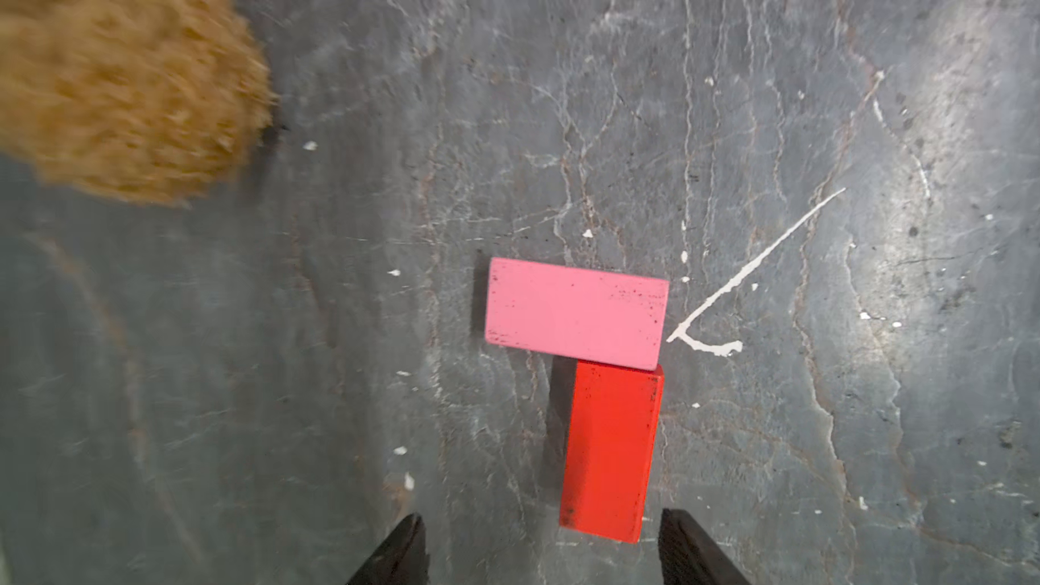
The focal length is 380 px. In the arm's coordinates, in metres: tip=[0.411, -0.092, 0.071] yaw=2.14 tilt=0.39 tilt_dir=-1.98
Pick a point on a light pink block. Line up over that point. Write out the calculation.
Light pink block: pixel (576, 312)
Spot straight below the gripper: (572, 458)
Error right in the image ≈ 0.002 m
Error up in the image ≈ 0.049 m
Image right, in the arm's axes = (cos(yaw), sin(yaw)) = (cos(2.14), sin(2.14)) = (-0.539, 0.842)
Image up, in the arm's axes = (-sin(yaw), cos(yaw)) = (-0.842, -0.539)
Move = error right * image right + error up * image up = 0.002 * (-0.539, 0.842) + 0.049 * (-0.842, -0.539) = (-0.042, -0.025) m
Target = tip + move = (0.411, -0.092) + (-0.042, -0.025) = (0.369, -0.117) m
Length of the move = sqrt((-0.042)^2 + (-0.025)^2) = 0.049 m
Lined up already (within 0.02 m)? 0.049 >= 0.02, so no
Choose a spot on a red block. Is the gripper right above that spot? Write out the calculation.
Red block: pixel (613, 452)
Spot straight below the gripper: (572, 458)
Error right in the image ≈ 0.015 m
Error up in the image ≈ 0.002 m
Image right, in the arm's axes = (cos(yaw), sin(yaw)) = (cos(2.14), sin(2.14)) = (-0.539, 0.842)
Image up, in the arm's axes = (-sin(yaw), cos(yaw)) = (-0.842, -0.539)
Move = error right * image right + error up * image up = 0.015 * (-0.539, 0.842) + 0.002 * (-0.842, -0.539) = (-0.010, 0.012) m
Target = tip + move = (0.411, -0.092) + (-0.010, 0.012) = (0.401, -0.080) m
Length of the move = sqrt((-0.010)^2 + 0.012^2) = 0.016 m
Lined up (within 0.02 m)? 0.016 < 0.02, so yes
